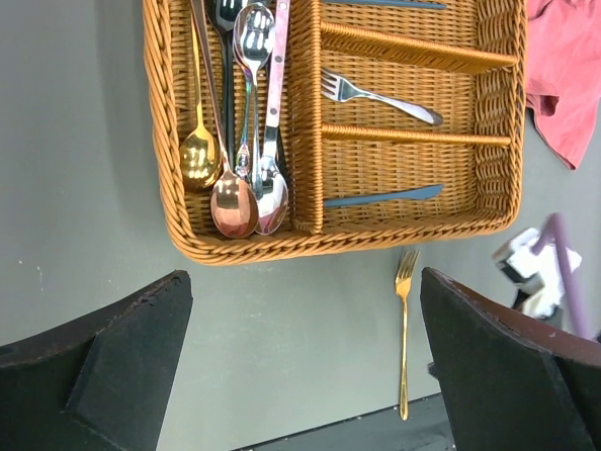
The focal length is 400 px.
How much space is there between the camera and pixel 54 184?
0.296 metres

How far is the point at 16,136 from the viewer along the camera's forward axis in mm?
283

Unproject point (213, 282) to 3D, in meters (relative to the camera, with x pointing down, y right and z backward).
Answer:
(0.052, -0.079, -0.361)

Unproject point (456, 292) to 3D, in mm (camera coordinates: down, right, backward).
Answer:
(20, 45, -115)

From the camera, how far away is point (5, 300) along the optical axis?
288 millimetres

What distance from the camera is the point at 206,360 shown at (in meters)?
0.364

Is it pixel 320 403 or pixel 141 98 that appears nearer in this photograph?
pixel 141 98

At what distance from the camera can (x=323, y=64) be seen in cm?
38.4

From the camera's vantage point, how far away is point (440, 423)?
516 millimetres

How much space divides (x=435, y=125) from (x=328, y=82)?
0.151 meters

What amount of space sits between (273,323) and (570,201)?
1.709 feet

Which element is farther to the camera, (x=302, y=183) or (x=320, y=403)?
(x=320, y=403)

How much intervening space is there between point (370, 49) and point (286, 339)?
298mm

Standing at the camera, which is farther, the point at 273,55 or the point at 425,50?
the point at 425,50

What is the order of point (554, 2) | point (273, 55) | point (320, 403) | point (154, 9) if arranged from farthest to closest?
point (554, 2) > point (320, 403) > point (273, 55) > point (154, 9)

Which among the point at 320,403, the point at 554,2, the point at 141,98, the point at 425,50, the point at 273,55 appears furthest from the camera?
the point at 554,2

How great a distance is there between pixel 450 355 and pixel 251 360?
0.982ft

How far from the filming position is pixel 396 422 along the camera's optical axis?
47.9 cm

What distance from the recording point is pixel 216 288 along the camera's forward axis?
362mm

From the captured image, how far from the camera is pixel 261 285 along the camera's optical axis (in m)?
0.383

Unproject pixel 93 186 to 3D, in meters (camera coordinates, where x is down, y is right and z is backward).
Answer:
(-0.031, -0.162, -0.309)

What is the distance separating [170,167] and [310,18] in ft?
0.548

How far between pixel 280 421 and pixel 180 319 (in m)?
0.319
